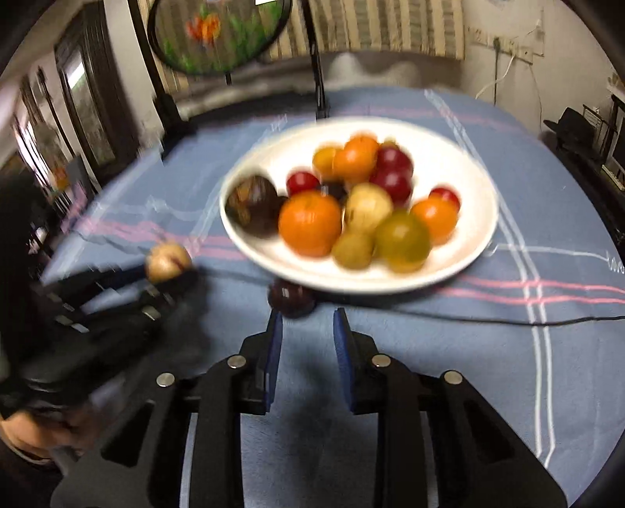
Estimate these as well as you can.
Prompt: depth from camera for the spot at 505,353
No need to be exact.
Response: about 11 cm

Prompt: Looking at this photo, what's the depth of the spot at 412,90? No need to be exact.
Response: about 41 cm

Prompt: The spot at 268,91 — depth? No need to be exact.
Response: about 92 cm

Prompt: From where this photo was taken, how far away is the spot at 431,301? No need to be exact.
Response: about 14 cm

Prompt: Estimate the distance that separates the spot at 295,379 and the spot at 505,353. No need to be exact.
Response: about 14 cm

